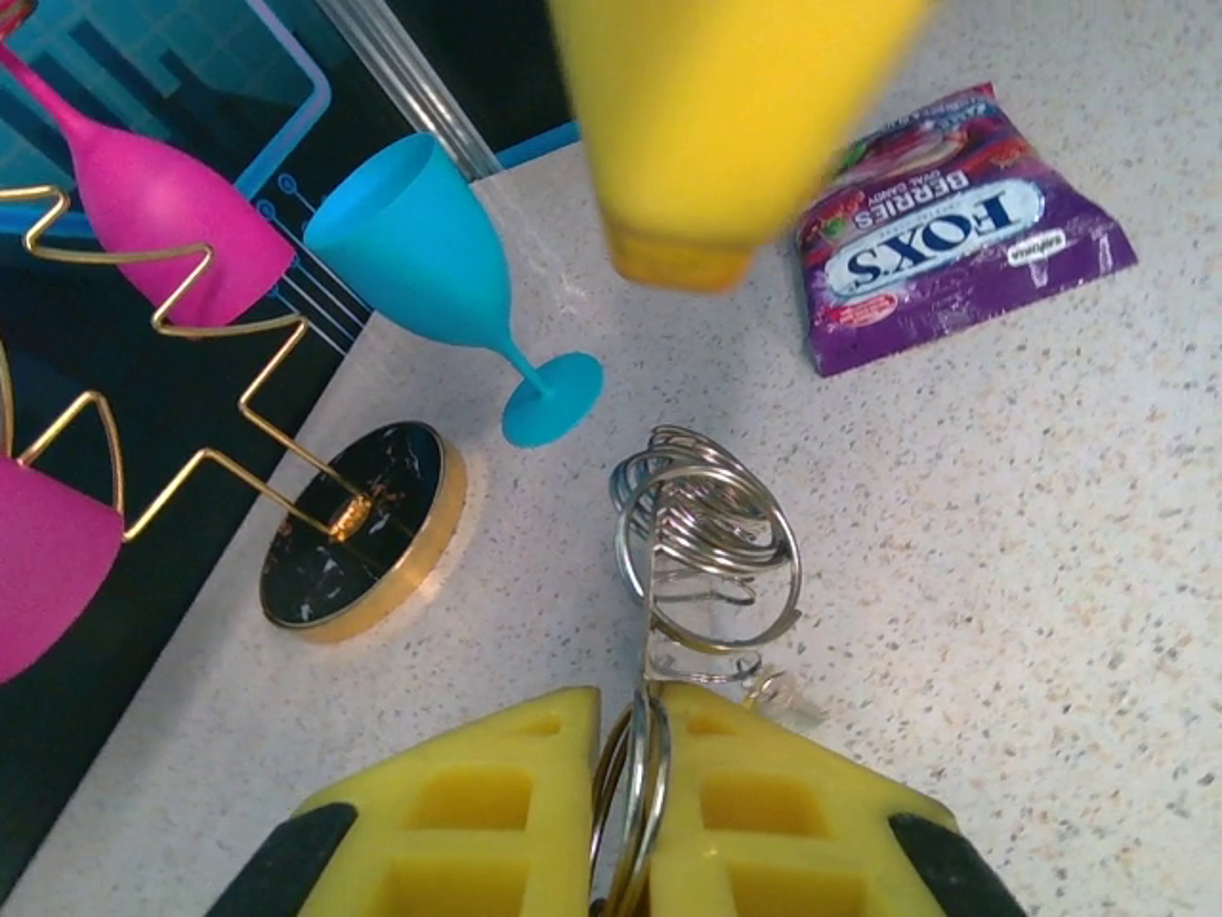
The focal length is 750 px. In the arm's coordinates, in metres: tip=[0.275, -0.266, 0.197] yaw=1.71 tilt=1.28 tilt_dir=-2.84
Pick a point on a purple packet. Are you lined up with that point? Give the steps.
Purple packet: pixel (955, 211)
Where the gripper would land if lowered straight down: below the picture
Error right in the picture ≈ 0.095 m
Error up in the picture ≈ 0.284 m
Picture right, in the arm's axes = (cos(yaw), sin(yaw)) = (cos(1.71), sin(1.71)) = (-0.139, 0.990)
Picture up, in the arm's axes = (-sin(yaw), cos(yaw)) = (-0.990, -0.139)
Move = error right · picture right + error up · picture up = 0.095 · (-0.139, 0.990) + 0.284 · (-0.990, -0.139) = (-0.294, 0.055) m
Target = tip + move = (0.275, -0.266) + (-0.294, 0.055) = (-0.019, -0.211) m
Length of the move = √((-0.294)² + 0.055²) = 0.299 m
Lined up (within 0.02 m)? 0.299 ≥ 0.02, so no
